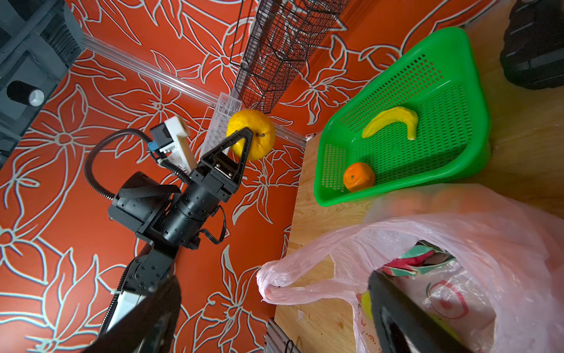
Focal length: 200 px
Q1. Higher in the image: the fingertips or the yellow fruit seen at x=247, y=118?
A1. the yellow fruit seen at x=247, y=118

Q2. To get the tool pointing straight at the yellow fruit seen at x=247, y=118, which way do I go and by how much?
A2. 3.9 cm to the left, then 1.8 cm up

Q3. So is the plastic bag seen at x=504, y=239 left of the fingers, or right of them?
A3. right

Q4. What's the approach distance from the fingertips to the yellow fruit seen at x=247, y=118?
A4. 24.4 cm

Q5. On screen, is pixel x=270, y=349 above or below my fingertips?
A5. below

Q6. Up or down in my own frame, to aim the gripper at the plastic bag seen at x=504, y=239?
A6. down

